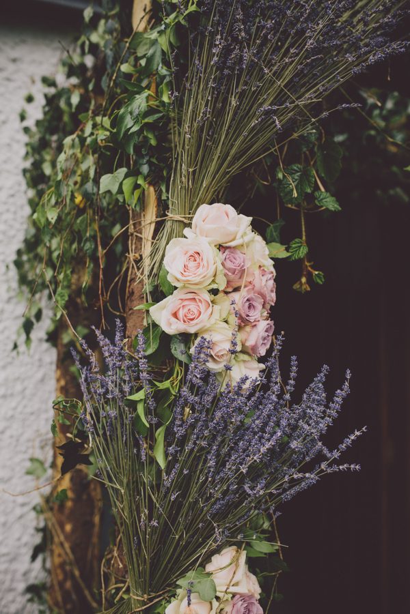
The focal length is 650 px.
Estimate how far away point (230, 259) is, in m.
0.670
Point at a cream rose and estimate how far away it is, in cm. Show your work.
Location: (184, 312)
Endpoints: (151, 316), (217, 307)
Apparent span = √((217 − 151)² + (316 − 307)²) = 67 px
True span ≈ 6.7 cm
Distance from the camera = focal length × true span ÷ apparent span = 650 × 6.7 ÷ 67 = 65.0 cm
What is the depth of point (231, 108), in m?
0.695
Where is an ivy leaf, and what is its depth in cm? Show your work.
Location: (131, 114)
Endpoints: (117, 138), (145, 91)
Apparent span = √((145 − 117)² + (138 − 91)²) = 55 px
True span ≈ 6.1 cm
Distance from the camera = focal length × true span ÷ apparent span = 650 × 6.1 ÷ 55 = 72.1 cm
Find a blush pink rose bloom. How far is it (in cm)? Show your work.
Location: (220, 225)
Endpoints: (192, 221), (250, 230)
Apparent span = √((250 − 192)² + (230 − 221)²) = 59 px
True span ≈ 6.1 cm
Distance from the camera = focal length × true span ÷ apparent span = 650 × 6.1 ÷ 59 = 67.2 cm
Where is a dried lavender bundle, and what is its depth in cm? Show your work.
Location: (199, 454)
Endpoints: (102, 479), (363, 430)
Apparent span = √((363 − 102)² + (479 − 430)²) = 266 px
True span ≈ 27.0 cm
Distance from the camera = focal length × true span ÷ apparent span = 650 × 27.0 ÷ 266 = 66.0 cm
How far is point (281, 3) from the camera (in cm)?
68.0
